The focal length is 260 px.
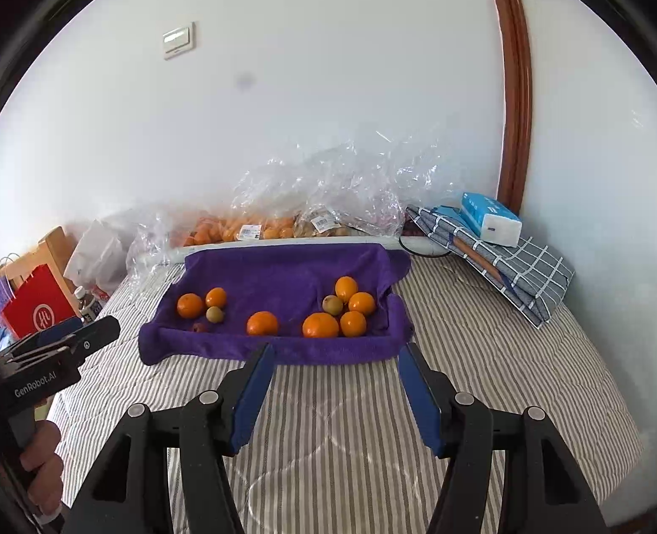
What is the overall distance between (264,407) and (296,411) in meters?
0.04

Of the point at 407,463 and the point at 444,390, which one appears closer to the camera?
the point at 444,390

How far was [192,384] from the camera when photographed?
265 mm

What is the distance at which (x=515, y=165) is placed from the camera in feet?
1.66

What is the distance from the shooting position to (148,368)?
28.2cm

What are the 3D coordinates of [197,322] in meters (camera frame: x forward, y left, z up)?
(0.346, 0.195, -0.080)

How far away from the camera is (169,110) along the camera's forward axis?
0.46 metres

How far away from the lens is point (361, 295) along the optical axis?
33.2 centimetres

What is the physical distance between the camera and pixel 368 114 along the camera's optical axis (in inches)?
19.40

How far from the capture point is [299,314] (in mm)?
349

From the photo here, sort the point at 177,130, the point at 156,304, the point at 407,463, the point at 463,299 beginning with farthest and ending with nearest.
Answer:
the point at 177,130 → the point at 156,304 → the point at 463,299 → the point at 407,463

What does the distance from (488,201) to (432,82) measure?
300mm

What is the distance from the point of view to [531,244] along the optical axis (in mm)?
421

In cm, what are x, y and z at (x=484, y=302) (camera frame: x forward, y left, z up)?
(34.7, -24.0, -5.2)

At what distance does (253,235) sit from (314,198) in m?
0.15

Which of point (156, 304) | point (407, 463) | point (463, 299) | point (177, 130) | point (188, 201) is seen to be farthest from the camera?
point (188, 201)

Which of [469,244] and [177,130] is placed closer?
[469,244]

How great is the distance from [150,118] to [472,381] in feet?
2.70

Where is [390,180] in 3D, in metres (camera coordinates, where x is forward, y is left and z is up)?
(0.420, -0.105, 0.150)

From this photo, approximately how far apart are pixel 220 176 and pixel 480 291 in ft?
1.95

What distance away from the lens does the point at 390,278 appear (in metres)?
0.35

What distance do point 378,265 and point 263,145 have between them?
37.0 centimetres

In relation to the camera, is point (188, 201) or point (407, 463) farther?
point (188, 201)
